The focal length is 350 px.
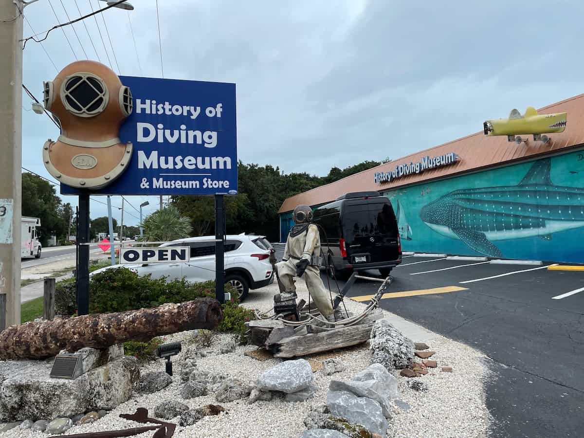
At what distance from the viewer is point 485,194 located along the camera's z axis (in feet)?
45.8

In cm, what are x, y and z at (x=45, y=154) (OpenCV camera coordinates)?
(-336, -88, 479)

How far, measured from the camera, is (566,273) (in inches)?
380

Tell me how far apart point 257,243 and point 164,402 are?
5.56 metres

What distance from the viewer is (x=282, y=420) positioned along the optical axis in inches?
114

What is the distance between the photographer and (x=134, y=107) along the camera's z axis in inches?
213

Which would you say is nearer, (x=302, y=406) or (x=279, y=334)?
(x=302, y=406)

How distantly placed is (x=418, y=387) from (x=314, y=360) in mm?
1275

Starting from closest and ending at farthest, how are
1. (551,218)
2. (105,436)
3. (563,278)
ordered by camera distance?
(105,436)
(563,278)
(551,218)

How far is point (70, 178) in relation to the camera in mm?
4828

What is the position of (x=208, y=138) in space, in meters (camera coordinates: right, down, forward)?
(-1.38, -1.33, 5.81)

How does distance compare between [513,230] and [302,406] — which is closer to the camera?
[302,406]

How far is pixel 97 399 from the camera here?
10.1 feet

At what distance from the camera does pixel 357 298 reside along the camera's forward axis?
8.34 metres

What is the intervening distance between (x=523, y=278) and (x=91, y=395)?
10.1 meters

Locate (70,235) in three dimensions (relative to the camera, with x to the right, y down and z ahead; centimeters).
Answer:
(-4886, 370, 7731)

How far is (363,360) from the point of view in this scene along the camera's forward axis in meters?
4.18

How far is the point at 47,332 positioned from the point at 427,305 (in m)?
6.26

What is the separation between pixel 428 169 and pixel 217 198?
13768 millimetres

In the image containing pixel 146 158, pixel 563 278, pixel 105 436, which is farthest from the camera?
pixel 563 278

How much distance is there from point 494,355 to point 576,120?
1003 centimetres

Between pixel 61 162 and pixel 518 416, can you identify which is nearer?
pixel 518 416

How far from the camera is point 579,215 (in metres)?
10.8
